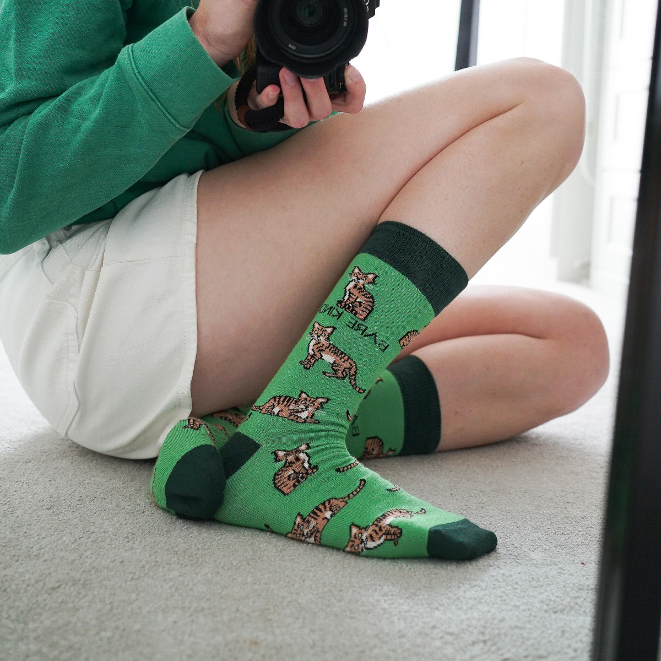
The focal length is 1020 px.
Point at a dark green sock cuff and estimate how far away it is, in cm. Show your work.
Pixel: (418, 261)
Edge pixels: (374, 228), (459, 291)
Apparent size = √((459 - 374)² + (291 - 228)²) = 106 px
Real size ≈ 9.0 cm
Depth = focal length · real size / apparent size = 1020 · 9.0 / 106 = 86.6 cm
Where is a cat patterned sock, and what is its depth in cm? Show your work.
Pixel: (324, 403)
Edge pixels: (317, 543), (390, 221)
Apparent size = √((390 - 317)² + (543 - 221)²) = 330 px
Real size ≈ 27.7 cm
Depth = focal length · real size / apparent size = 1020 · 27.7 / 330 = 85.6 cm
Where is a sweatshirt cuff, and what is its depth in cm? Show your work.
Pixel: (178, 70)
Edge pixels: (159, 25), (198, 118)
Apparent size = √((198 - 159)² + (118 - 25)²) = 101 px
Real size ≈ 7.8 cm
Depth = focal length · real size / apparent size = 1020 · 7.8 / 101 = 78.8 cm
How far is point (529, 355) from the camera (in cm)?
107.2
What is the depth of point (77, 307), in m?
0.883
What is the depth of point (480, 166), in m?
0.880
